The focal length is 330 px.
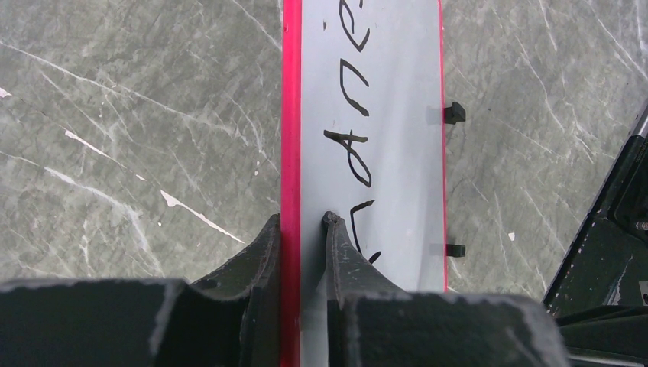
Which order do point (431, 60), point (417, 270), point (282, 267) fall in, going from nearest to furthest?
1. point (282, 267)
2. point (417, 270)
3. point (431, 60)

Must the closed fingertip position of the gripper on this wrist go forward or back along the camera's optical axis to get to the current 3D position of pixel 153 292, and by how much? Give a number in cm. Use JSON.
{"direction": "back", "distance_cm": 10.9}

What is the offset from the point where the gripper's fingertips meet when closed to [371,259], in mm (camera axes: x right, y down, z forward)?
(33, 24, 35)

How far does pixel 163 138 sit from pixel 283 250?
27.7 centimetres

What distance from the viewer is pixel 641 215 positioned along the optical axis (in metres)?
0.405

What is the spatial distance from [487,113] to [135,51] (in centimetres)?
40.1

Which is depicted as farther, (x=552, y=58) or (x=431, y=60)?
(x=552, y=58)

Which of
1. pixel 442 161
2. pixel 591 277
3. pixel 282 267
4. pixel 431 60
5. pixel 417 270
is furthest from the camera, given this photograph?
pixel 591 277

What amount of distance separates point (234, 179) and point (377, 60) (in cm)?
20.6

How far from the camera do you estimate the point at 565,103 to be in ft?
1.345

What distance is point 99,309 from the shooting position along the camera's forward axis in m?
0.034

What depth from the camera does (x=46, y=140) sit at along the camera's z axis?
0.325 m

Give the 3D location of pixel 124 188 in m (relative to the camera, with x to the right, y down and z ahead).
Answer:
(-0.201, 0.003, 0.332)

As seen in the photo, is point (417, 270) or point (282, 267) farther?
point (417, 270)

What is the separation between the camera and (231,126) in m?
0.351

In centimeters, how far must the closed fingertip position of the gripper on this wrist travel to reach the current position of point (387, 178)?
8.1

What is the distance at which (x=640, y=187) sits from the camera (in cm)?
40.8

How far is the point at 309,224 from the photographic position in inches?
5.08

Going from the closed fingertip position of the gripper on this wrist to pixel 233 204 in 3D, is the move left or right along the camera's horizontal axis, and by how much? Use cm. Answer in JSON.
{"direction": "left", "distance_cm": 8.8}

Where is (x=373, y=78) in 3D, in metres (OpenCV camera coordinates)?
(0.030, -0.063, 0.194)

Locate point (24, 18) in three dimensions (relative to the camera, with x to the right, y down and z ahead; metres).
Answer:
(-0.302, -0.168, 0.330)

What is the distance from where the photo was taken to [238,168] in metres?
0.349

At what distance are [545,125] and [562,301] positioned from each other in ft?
0.699

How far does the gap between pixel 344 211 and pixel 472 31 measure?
358 millimetres

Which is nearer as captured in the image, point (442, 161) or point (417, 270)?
point (417, 270)

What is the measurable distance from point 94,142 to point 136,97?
6.2 cm

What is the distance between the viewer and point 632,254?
1.326 ft
